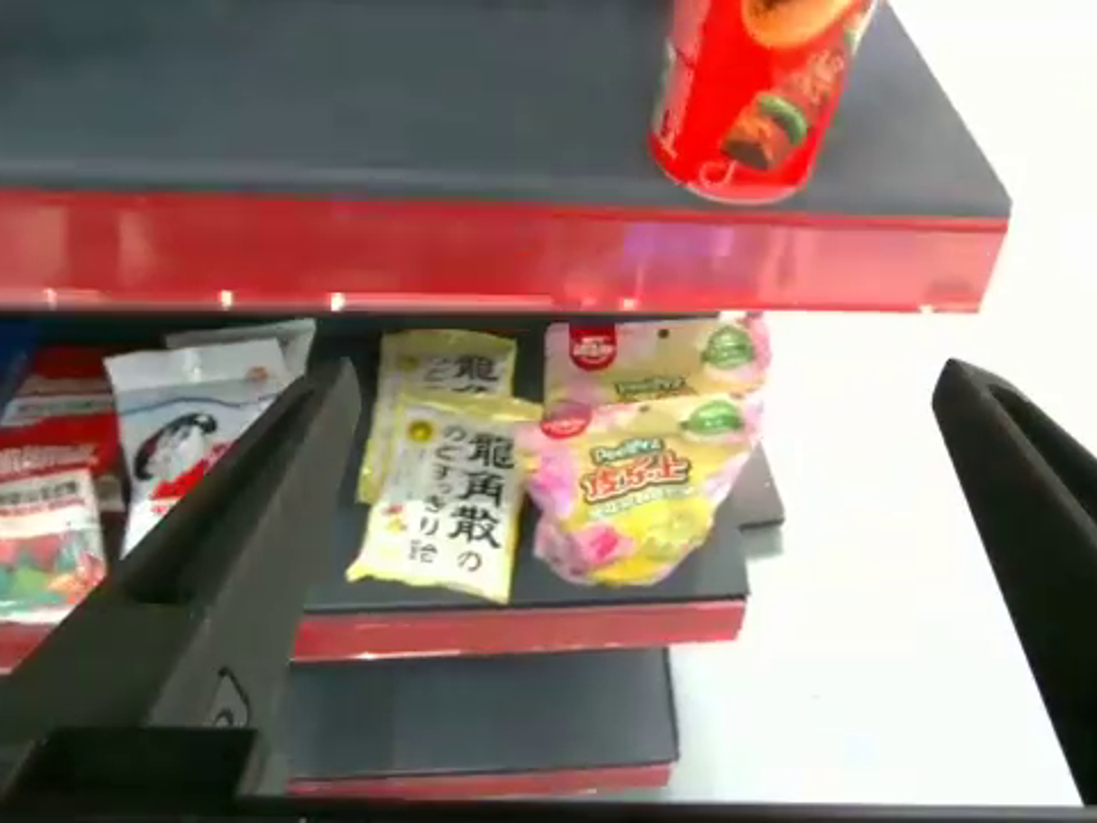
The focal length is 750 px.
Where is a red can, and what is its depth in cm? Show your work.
Location: (757, 92)
Edge pixels: (663, 79), (834, 107)
Size in pixels = sqrt((834 - 663)^2 + (107 - 79)^2) = 173 px
True size: about 6.0 cm
Distance = focal length * true size / size in pixels = 750 * 6.0 / 173 = 26.0 cm
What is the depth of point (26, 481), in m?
0.598
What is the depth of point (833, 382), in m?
1.507
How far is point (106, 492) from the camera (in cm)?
60.9
